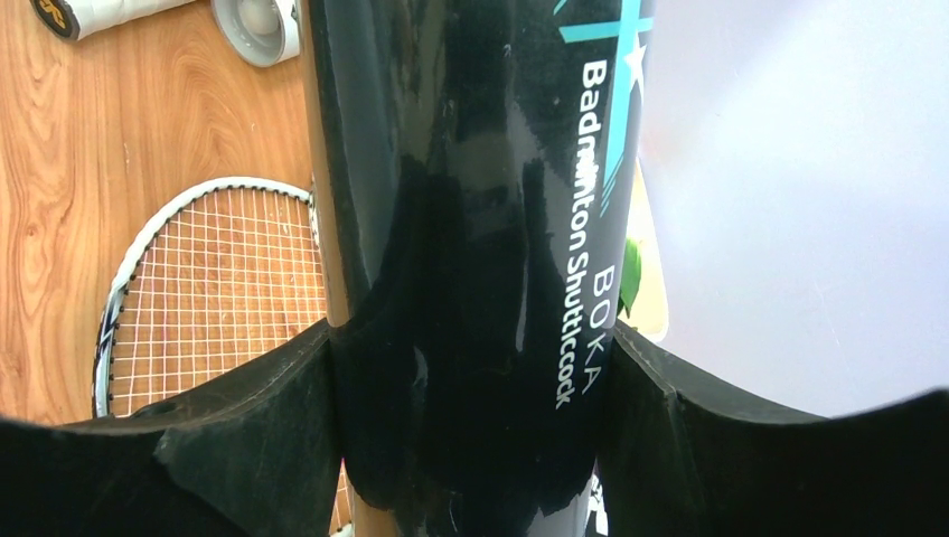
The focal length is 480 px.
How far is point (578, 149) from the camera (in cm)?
7.6
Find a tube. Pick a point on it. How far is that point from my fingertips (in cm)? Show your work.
Where the fingertips would meet: pixel (450, 324), depth: about 14.9 cm
Tube: pixel (476, 94), depth: about 6.8 cm
Forward = object depth - fingertip depth = 6.8 - 14.9 = -8.1 cm
Right of the fingertips: about 0.7 cm
Down from the fingertips: about -4.2 cm
Straight-line distance = sqrt(forward^2 + right^2 + down^2) = sqrt((-8.1)^2 + 0.7^2 + (-4.2)^2) = 9.2 cm
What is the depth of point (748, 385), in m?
0.611
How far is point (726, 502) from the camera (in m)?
0.065
